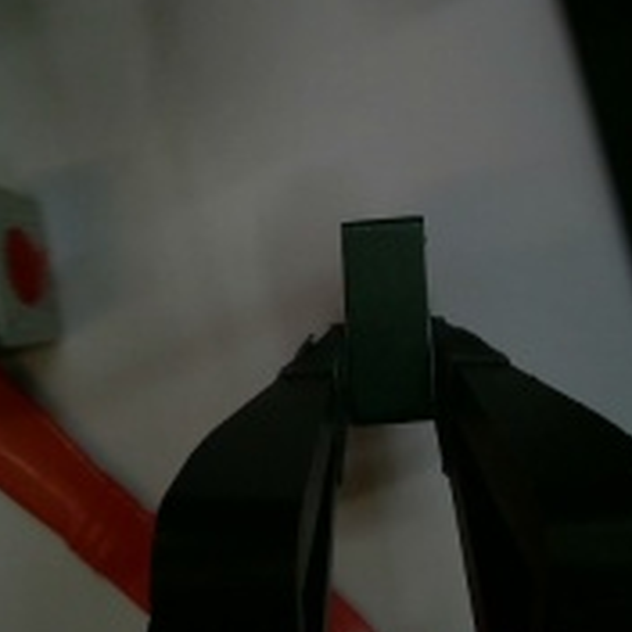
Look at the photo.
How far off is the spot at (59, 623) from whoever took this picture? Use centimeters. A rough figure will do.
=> 19 centimeters
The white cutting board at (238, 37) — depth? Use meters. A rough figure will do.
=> 0.19 meters
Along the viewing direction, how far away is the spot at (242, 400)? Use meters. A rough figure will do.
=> 0.19 meters
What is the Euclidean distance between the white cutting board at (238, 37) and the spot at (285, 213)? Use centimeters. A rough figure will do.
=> 5 centimeters
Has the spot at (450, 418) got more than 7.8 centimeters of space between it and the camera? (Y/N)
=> Y
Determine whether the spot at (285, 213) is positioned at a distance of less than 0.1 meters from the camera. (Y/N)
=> N
